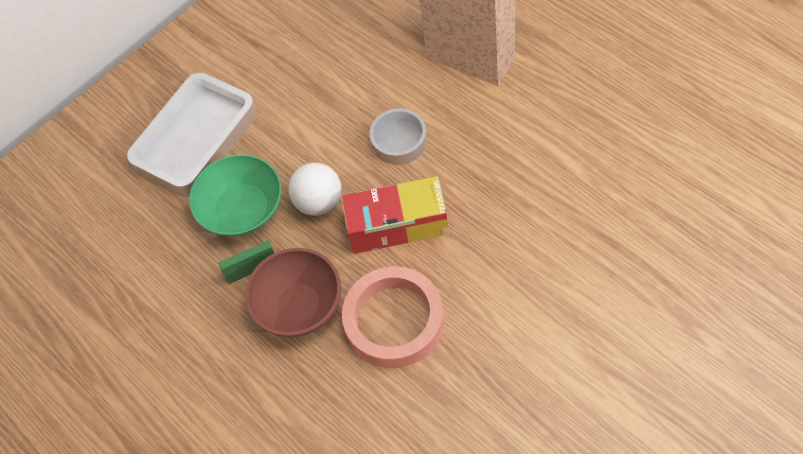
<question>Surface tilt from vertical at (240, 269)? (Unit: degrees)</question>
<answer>0</answer>
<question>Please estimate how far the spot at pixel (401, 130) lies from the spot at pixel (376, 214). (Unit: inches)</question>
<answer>6</answer>
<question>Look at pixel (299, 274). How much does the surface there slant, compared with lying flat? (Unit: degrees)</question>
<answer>36</answer>
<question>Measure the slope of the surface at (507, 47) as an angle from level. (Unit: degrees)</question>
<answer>90</answer>
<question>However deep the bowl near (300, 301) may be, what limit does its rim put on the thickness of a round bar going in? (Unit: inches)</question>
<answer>4</answer>
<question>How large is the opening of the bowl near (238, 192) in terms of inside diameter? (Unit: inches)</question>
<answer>4</answer>
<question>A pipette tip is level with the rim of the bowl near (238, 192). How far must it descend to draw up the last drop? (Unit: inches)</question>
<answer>1</answer>
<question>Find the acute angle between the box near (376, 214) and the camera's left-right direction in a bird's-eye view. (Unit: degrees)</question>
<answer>10</answer>
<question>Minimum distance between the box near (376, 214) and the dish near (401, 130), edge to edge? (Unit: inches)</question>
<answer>2</answer>
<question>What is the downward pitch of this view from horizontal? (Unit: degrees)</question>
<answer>60</answer>
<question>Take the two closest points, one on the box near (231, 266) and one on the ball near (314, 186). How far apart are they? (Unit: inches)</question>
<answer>2</answer>
